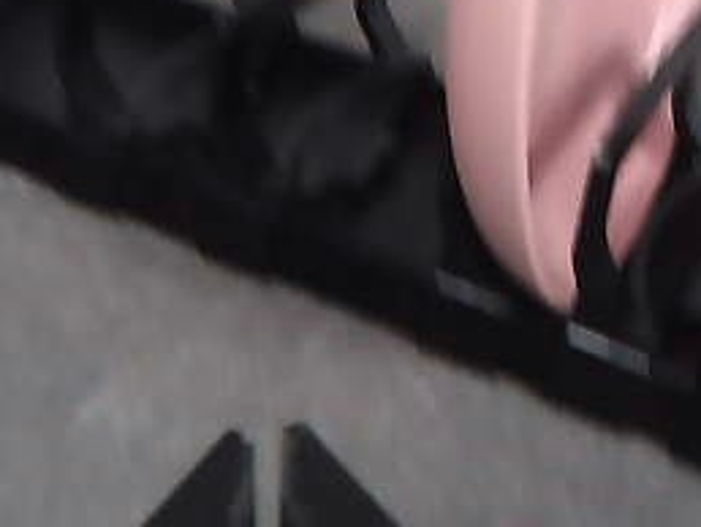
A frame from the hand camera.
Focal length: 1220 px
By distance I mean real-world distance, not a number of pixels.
The distance of point (4, 365) from point (395, 389) is about 4.1in.
The estimated distance from point (688, 332) to point (254, 262) is 4.8in.
Point (131, 343) and point (107, 316) are 0.5in apart.
The distance between the lens and point (688, 332) is 13.5in.
Looking at point (389, 148) and point (395, 389), the one further back is point (389, 148).
From where the picture was taken, point (107, 316) is about 13.4in away.
Measured from the camera, point (254, 262) is 14.1in away.
